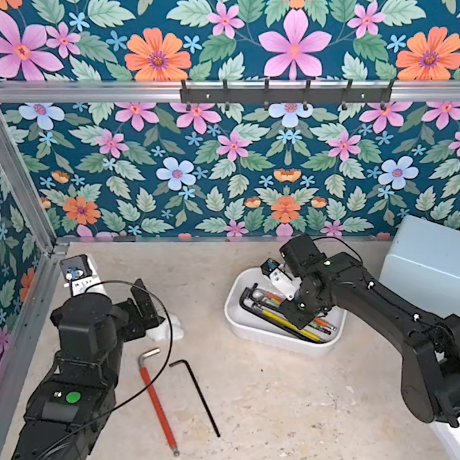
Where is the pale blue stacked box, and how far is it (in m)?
(439, 266), 0.957 m
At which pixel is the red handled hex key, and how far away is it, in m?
(143, 371), 1.000 m
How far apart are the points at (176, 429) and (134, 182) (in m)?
0.561
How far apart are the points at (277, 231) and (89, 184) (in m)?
0.461
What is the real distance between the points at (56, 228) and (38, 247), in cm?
6.6
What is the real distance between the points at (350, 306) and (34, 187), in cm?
80.4
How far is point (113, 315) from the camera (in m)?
0.585
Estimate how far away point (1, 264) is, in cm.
108.5
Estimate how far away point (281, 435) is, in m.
0.917
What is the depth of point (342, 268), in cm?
79.7
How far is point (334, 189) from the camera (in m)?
1.157
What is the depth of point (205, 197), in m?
1.176
